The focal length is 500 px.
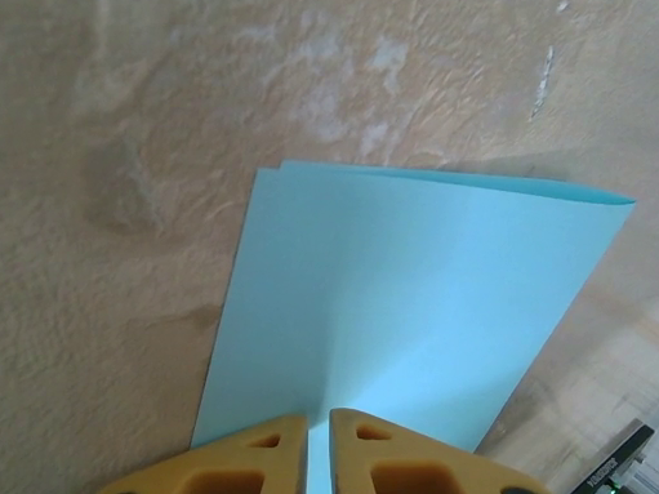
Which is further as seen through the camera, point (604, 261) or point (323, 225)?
point (604, 261)

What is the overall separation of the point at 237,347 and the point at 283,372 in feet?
0.040

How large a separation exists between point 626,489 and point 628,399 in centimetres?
15.1

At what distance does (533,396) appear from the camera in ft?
0.606

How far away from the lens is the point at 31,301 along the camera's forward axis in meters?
0.048

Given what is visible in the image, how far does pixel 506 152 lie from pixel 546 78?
0.014 meters

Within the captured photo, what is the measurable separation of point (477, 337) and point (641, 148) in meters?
0.063

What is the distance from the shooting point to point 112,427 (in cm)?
6.4

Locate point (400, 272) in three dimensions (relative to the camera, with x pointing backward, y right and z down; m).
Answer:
(-0.085, 0.012, 0.004)

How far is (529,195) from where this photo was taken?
9.5 centimetres

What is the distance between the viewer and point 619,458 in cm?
46.1

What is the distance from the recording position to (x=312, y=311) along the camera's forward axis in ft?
0.252

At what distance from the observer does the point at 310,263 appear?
0.233 feet

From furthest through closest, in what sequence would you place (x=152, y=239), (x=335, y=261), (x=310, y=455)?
1. (x=310, y=455)
2. (x=335, y=261)
3. (x=152, y=239)

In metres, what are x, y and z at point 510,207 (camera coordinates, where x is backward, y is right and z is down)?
(-0.094, 0.033, -0.007)

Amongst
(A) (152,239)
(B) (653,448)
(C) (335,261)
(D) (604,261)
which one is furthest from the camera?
(B) (653,448)

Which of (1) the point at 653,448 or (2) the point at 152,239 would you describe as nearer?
(2) the point at 152,239

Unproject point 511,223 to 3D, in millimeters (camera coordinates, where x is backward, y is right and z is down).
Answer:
(-97, 35, -4)

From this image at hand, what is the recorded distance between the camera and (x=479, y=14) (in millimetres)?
67

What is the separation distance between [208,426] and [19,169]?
49 mm

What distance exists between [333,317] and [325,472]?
47 mm

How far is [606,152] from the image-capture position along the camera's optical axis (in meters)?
0.115

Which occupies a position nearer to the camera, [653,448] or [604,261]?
[604,261]
